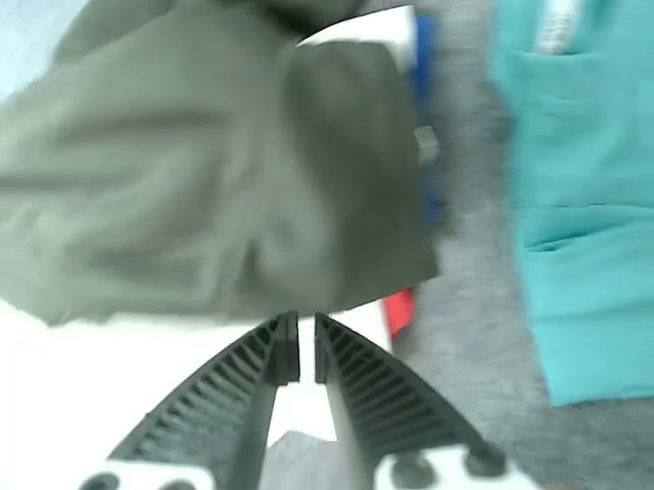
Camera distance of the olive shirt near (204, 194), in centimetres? The depth is 18.4 cm.
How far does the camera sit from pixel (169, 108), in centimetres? It's about 17.7 cm away.
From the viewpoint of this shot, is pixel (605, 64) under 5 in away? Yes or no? No.
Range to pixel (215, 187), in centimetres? Roughly 18.4 cm from the viewpoint.
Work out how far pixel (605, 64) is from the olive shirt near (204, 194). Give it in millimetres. The distance is about 180 mm.
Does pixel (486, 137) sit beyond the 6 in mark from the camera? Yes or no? Yes.
